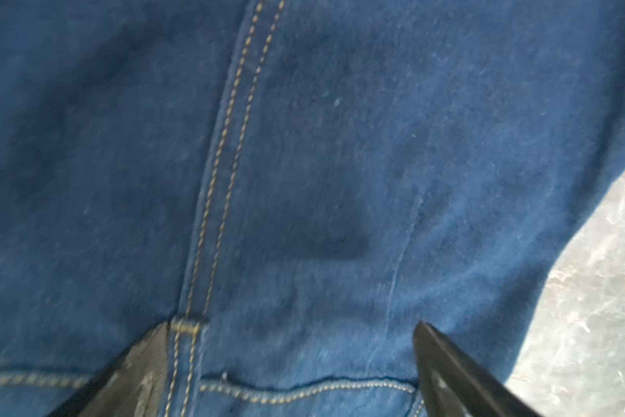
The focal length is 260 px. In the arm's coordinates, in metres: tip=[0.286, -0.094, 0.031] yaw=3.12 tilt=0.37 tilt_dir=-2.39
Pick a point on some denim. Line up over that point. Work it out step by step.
Denim: at (290, 151)
Going straight down, the gripper lands at: (280, 305)
Offset right in the picture ~ 0.005 m
Offset up in the picture ~ 0.060 m
Picture right, in the arm's axes = (cos(yaw), sin(yaw)) = (cos(3.12), sin(3.12)) = (-1.000, 0.022)
Picture up, in the arm's axes = (-sin(yaw), cos(yaw)) = (-0.022, -1.000)
Move = offset right * picture right + offset up * picture up = 0.005 * (-1.000, 0.022) + 0.060 * (-0.022, -1.000) = (-0.006, -0.060) m
New position = tip + move = (0.286, -0.094) + (-0.006, -0.060) = (0.280, -0.154) m
Distance to move = sqrt((-0.006)**2 + (-0.060)**2) = 0.060 m
Lined up already (within 0.02 m)? 0.060 >= 0.02, so no
